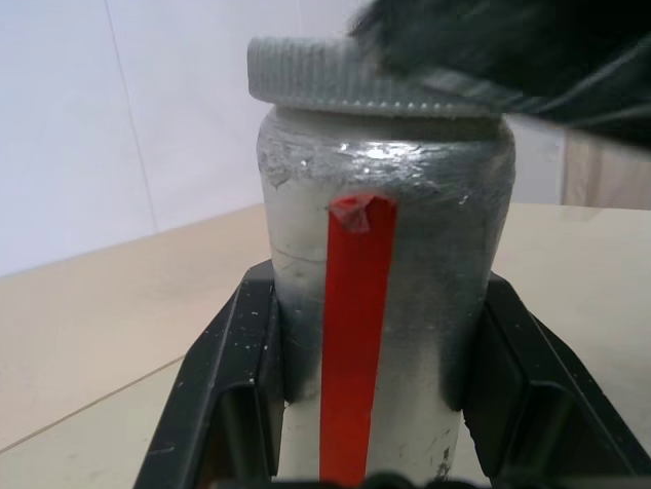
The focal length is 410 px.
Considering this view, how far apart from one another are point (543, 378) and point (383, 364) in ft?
0.08

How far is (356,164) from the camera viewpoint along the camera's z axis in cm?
5.7

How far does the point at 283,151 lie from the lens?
2.42 inches

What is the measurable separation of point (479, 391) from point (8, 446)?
0.28 meters

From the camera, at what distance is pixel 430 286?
0.201 feet

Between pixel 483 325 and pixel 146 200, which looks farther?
pixel 146 200

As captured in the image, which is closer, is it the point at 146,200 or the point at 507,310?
the point at 507,310

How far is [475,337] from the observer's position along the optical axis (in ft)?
0.24

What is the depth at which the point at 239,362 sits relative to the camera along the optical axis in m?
0.06

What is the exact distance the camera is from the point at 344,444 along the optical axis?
7.2cm

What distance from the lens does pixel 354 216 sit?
56 mm

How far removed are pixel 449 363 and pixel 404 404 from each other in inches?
0.42

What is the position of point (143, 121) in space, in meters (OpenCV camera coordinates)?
(-0.288, -0.195, 0.636)

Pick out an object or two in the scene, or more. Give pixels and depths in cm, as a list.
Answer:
- small silvery metal jar (383, 307): 6.1 cm

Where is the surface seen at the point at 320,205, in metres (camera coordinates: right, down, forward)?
(-0.001, -0.006, 0.060)

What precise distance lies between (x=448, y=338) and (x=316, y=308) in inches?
0.88

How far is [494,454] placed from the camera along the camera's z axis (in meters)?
0.07
